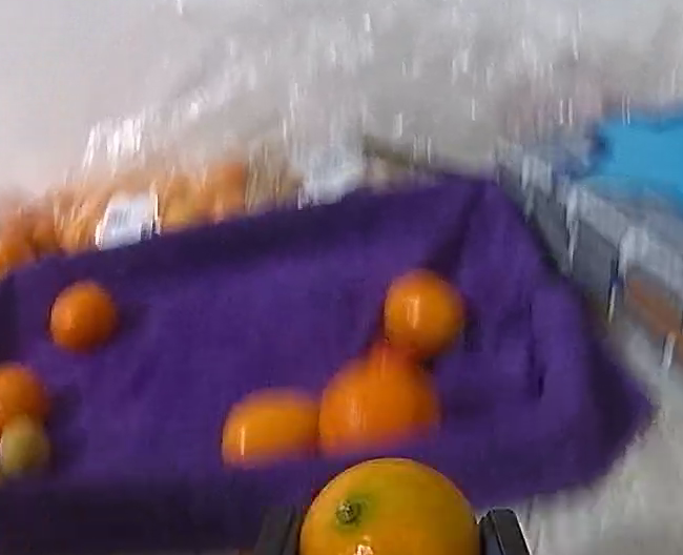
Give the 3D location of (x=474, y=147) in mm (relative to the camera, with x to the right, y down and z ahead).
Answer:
(85, -86, 412)

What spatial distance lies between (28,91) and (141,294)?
0.277 metres

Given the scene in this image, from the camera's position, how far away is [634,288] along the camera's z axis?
0.251 metres

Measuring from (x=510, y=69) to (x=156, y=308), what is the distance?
11.71 inches

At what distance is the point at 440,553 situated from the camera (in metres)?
0.093

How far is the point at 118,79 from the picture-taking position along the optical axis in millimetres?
514

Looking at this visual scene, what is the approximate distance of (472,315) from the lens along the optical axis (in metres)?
0.294

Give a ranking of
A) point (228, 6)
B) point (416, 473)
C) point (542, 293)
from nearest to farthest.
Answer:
point (416, 473)
point (542, 293)
point (228, 6)

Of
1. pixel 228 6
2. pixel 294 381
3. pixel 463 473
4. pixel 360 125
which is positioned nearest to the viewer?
pixel 463 473

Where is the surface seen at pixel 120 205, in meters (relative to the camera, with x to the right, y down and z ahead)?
(-0.169, -0.058, 0.475)

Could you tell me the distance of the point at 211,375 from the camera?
30.8cm

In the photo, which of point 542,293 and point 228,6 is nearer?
point 542,293

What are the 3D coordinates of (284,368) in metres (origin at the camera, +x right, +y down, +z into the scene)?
(-0.027, 0.042, 0.298)

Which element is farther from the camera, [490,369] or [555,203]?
[555,203]

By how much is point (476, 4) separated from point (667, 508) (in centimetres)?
38.9

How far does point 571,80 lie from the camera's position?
43.2 centimetres

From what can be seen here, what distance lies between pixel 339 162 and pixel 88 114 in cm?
25.4

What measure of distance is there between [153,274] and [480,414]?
23.6cm

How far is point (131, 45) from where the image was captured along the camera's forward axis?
50.3 cm

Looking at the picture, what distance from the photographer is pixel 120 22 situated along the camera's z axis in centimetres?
49.6

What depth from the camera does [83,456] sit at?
0.277 metres

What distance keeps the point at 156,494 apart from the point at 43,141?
44.2 centimetres

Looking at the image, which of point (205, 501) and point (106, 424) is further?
point (106, 424)
